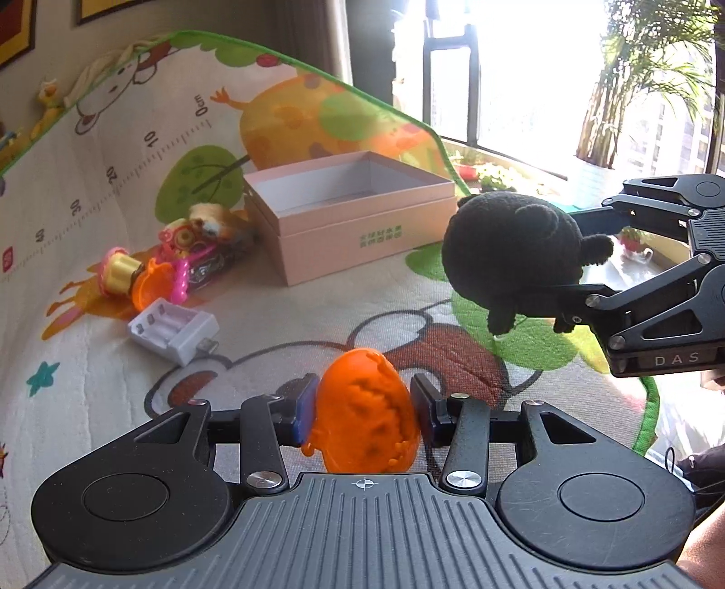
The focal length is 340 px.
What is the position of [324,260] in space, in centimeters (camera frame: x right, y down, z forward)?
(-3.7, -3.7, 31.4)

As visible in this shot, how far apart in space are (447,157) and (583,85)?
2.094m

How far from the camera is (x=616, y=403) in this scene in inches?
7.13

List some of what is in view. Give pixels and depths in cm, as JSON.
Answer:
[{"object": "mat", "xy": [317, 313], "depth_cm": 28.1}, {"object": "orange toy", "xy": [365, 408], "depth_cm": 11.9}, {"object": "white charger", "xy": [175, 329], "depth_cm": 25.5}]

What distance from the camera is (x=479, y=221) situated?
0.161 meters

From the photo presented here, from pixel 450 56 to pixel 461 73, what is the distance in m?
0.222

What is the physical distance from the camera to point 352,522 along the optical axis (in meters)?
0.050

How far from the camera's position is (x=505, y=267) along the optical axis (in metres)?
0.158

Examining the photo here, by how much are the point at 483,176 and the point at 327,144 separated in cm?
193.5

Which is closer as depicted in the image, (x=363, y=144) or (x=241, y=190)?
(x=241, y=190)

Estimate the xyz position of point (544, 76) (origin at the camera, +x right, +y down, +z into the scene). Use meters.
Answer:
(1.334, -1.647, 1.839)

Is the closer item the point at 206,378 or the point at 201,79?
the point at 206,378

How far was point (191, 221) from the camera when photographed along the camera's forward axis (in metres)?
0.322

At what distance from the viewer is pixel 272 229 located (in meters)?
0.304

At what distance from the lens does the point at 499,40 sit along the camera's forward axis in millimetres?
1951

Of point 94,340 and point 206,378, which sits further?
point 94,340

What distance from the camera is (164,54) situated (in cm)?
45.5

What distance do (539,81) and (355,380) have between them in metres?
2.762
